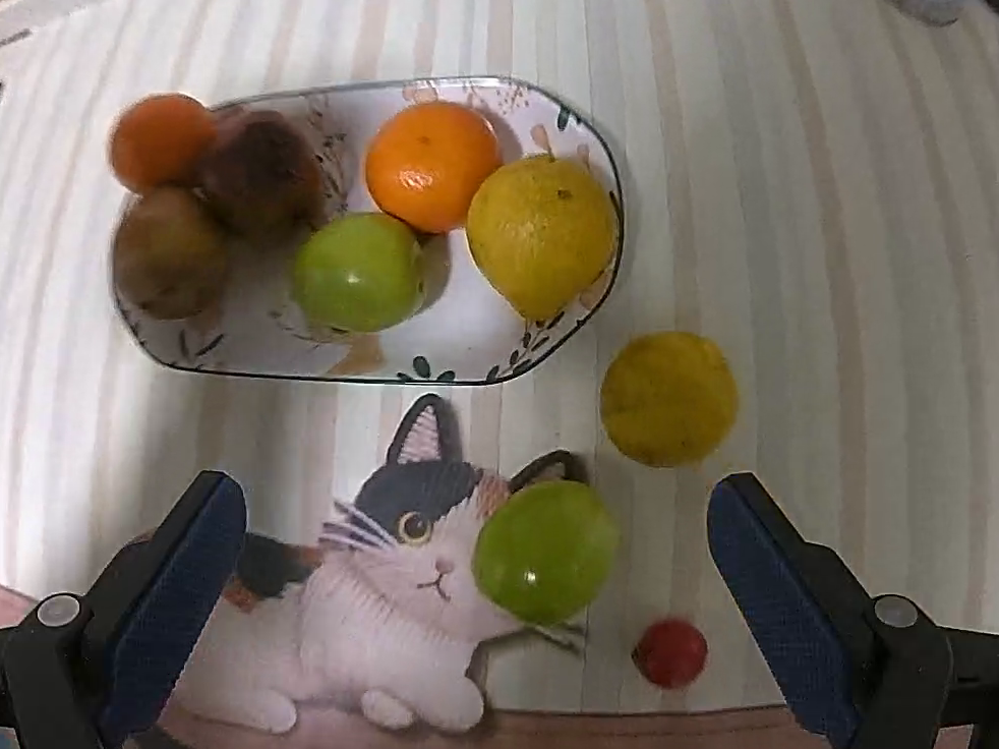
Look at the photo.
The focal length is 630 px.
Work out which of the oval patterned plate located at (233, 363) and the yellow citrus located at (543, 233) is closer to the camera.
Pretty sure it's the yellow citrus.
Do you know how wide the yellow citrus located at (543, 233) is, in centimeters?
Around 6.0 cm, I'd say.
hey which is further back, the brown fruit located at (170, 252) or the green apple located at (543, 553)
I'd go with the brown fruit.
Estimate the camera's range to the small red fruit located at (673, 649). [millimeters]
It's 230 mm away.
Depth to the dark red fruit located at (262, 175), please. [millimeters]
The dark red fruit located at (262, 175) sits about 273 mm away.
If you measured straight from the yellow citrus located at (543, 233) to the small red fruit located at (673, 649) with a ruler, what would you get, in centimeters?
I'd say 18.3 cm.
